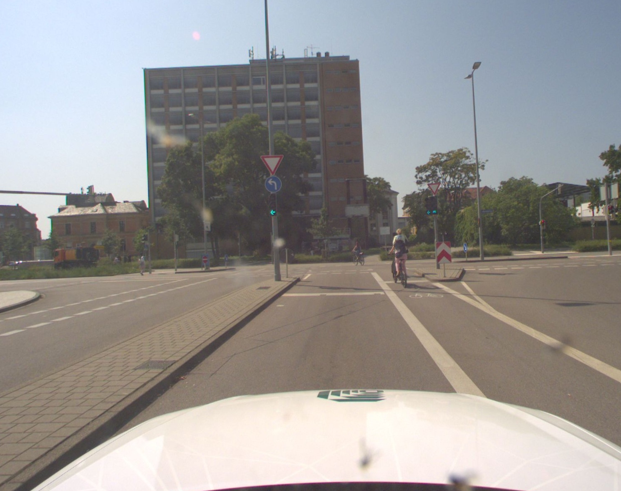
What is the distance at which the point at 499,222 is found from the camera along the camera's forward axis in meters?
44.4

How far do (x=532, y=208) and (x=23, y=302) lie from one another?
1638 inches

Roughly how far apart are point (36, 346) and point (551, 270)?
16338 millimetres

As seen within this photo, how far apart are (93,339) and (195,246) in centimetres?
6462

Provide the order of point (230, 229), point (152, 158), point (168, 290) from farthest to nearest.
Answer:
point (152, 158) > point (230, 229) > point (168, 290)

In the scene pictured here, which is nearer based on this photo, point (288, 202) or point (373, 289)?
point (373, 289)

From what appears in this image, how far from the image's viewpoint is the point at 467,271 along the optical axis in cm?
1664

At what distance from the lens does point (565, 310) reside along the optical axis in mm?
7849

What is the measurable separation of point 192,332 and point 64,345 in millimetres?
2083

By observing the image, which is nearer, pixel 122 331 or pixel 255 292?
pixel 122 331

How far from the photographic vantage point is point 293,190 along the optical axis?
5684cm

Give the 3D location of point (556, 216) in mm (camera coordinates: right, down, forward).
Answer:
(27849, -3198, 43217)

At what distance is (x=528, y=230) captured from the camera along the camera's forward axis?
50.7 meters

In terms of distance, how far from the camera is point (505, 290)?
429 inches

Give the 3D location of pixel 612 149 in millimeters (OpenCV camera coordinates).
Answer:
(34845, -10925, 43414)

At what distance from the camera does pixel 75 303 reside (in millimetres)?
13392

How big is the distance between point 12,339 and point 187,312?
3061 mm

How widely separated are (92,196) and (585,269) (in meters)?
29.4

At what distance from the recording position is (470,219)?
4893cm

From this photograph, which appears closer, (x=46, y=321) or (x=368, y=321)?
(x=368, y=321)

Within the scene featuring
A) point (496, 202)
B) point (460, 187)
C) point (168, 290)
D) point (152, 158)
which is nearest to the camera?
point (168, 290)

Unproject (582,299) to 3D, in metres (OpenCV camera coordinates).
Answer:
(6.38, 1.26, 8.95)

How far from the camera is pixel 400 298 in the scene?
10202mm
